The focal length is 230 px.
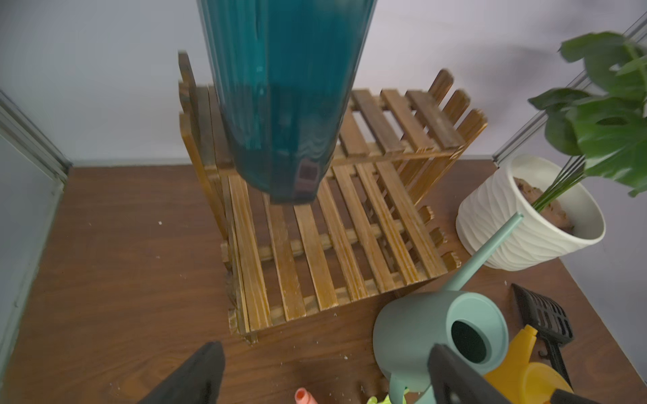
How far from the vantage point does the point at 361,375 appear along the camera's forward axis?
38.3 cm

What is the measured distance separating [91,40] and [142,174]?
232mm

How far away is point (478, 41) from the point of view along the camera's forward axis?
0.449 metres

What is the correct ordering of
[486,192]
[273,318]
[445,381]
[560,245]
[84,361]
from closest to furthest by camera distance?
[445,381]
[273,318]
[84,361]
[560,245]
[486,192]

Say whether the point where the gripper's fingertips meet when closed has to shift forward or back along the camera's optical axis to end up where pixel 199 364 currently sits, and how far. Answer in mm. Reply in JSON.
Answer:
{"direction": "back", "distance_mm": 19}

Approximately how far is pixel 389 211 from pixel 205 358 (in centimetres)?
30.4

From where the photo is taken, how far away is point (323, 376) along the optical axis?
37.0cm

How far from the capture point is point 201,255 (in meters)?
0.429

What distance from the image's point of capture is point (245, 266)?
10.86 inches

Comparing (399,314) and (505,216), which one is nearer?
(399,314)

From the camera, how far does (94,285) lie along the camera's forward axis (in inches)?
14.63

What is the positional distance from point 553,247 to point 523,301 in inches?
5.84

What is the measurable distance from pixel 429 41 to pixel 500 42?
0.165 metres

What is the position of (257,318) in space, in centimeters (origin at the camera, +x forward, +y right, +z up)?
(25.2, -7.3, -11.3)

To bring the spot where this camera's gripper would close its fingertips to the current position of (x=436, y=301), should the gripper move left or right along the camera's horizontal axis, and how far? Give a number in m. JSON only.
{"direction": "right", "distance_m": 0.155}

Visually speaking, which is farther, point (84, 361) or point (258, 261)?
point (84, 361)

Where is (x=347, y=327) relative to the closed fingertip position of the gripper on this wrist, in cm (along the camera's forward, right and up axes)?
(32.4, 4.4, -15.2)

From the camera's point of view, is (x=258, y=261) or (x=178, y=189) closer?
(x=258, y=261)

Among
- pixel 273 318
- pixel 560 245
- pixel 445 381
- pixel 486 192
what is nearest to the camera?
pixel 445 381

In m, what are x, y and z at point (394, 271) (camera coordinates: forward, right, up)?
(0.319, 0.100, -0.081)

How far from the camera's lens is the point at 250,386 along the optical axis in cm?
34.3

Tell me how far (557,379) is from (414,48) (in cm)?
55.8

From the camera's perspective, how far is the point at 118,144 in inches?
18.12

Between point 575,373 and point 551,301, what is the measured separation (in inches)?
5.17

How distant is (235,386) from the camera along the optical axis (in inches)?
13.37

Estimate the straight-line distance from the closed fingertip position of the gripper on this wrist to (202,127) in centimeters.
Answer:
18.1

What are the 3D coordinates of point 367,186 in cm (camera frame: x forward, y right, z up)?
(36.0, 7.0, 3.5)
